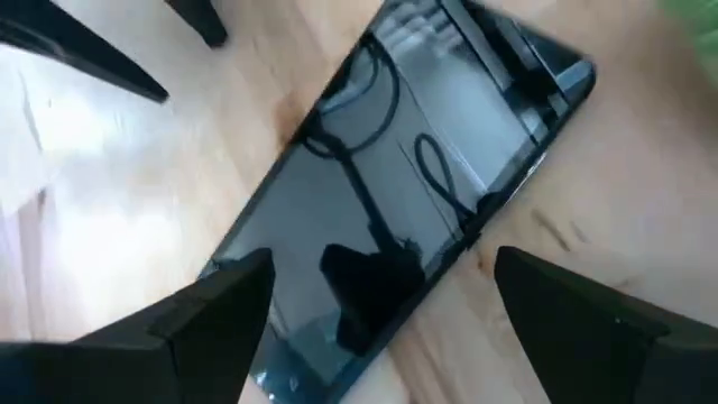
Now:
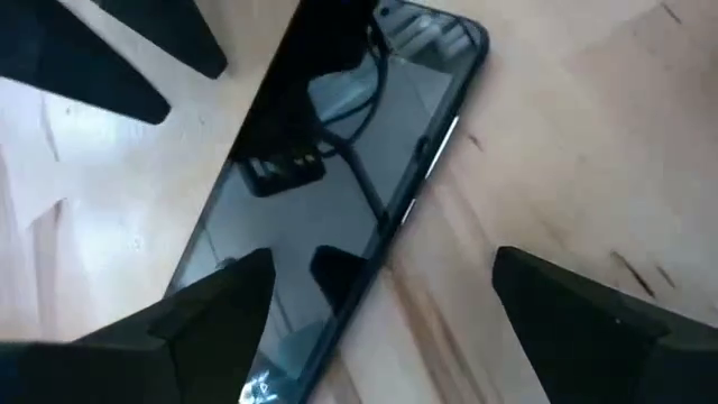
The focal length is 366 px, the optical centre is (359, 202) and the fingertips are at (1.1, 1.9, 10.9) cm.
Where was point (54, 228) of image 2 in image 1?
[38, 221]
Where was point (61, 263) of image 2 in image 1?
[45, 259]
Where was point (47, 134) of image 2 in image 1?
[30, 121]
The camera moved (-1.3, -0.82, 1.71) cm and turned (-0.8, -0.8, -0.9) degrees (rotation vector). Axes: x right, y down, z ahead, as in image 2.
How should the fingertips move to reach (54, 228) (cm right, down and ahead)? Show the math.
In image 1: (38, 221)
Lens distortion: small
With the camera's turn undone = (38, 221) rotated by (0.8, 0.8, 0.9) degrees = (47, 211)
Disparity in y = 211 - 228 = -17 px
Pixels from centre = 211 - 202 = 9 px
Depth = (focal length * move down - pixels from centre * move ahead) / disparity = (366 * (-0.82) - 9 * 1.71) / (-17) = (-300.12 - 15.39) / (-17) = -315.51 / (-17) = 18.6 cm
Right of the camera ≈ -15.7 cm
Down from the camera ≈ 1.3 cm
From the fingertips = (right, down, depth) - fingertips = (-15.7, 1.3, 18.6) - (1.1, 1.9, 10.9) = (-16.8, -0.6, 7.7) cm
Would the fingertips close on that exact spot? no
